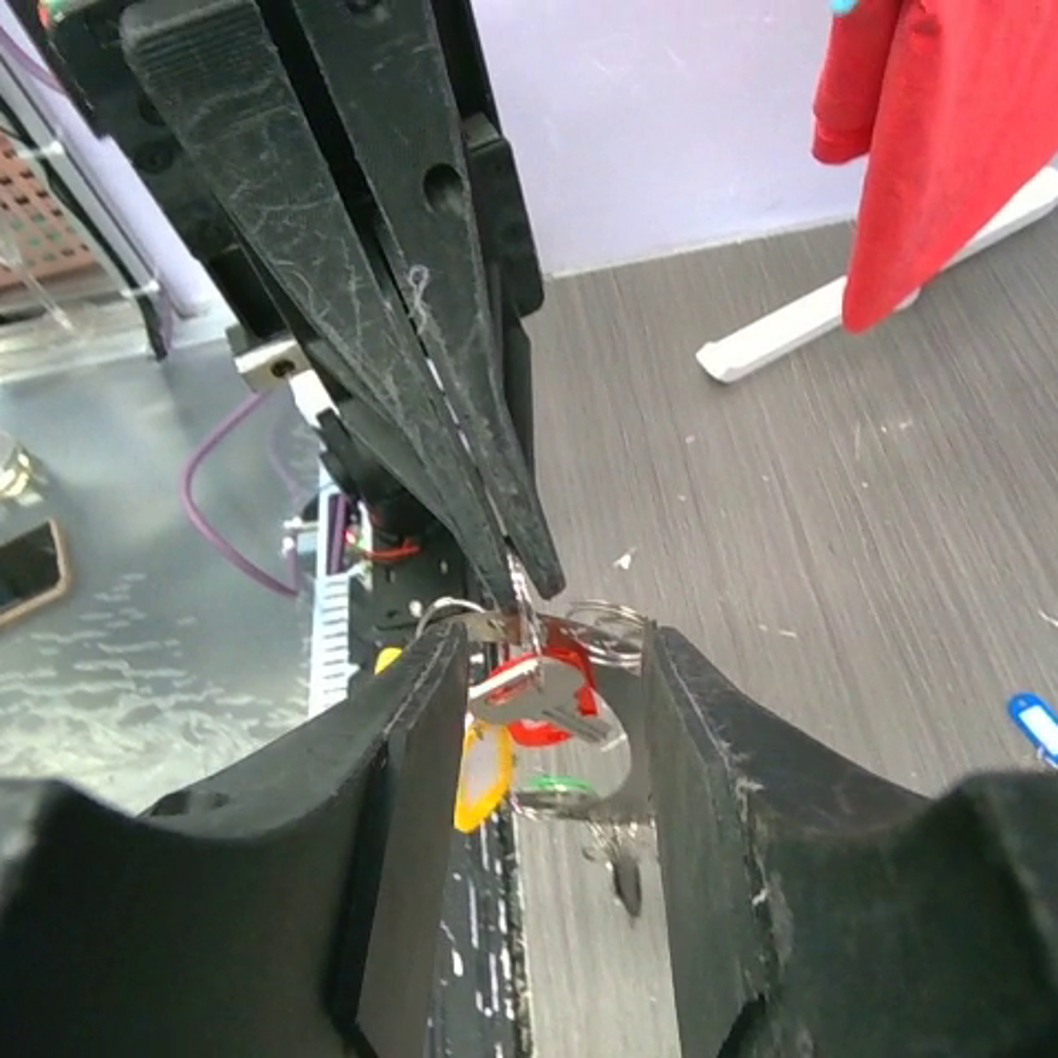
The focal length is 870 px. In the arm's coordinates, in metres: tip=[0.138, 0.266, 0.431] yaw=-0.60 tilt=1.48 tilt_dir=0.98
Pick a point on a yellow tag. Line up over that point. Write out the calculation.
Yellow tag: pixel (481, 765)
Going straight down, the gripper lands at: (580, 744)
Gap right in the picture ≈ -0.024 m
Gap up in the picture ≈ 0.000 m
Picture right, in the arm's axes = (cos(yaw), sin(yaw)) = (cos(-0.60), sin(-0.60)) = (0.825, -0.565)
Picture up, in the arm's axes = (-sin(yaw), cos(yaw)) = (0.565, 0.825)
Move = gap right * picture right + gap up * picture up = -0.024 * (0.825, -0.565) + 0.000 * (0.565, 0.825) = (-0.020, 0.014) m
Target = tip + move = (0.138, 0.266) + (-0.020, 0.014) = (0.118, 0.280) m
Length of the move = sqrt((-0.020)^2 + 0.014^2) = 0.024 m
Already lined up (within 0.02 m)? 0.024 >= 0.02, so no
